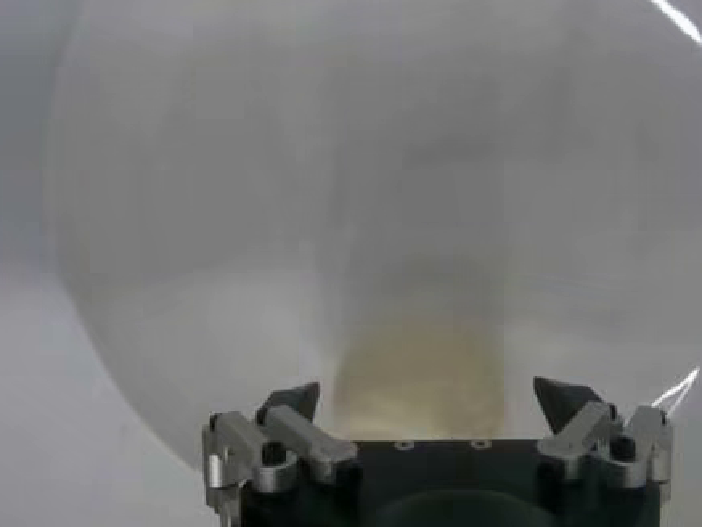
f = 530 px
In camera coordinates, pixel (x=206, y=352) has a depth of 25.2 cm.
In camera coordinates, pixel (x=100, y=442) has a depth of 26.1 cm.
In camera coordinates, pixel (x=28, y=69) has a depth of 24.6 cm.
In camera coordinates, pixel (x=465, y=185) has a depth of 24.4 cm.
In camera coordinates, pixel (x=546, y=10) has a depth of 23.2 cm.
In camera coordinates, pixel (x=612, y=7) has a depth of 22.7 cm.
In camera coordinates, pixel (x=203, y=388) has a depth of 25.4 cm.
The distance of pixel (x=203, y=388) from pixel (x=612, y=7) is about 25.6 cm.
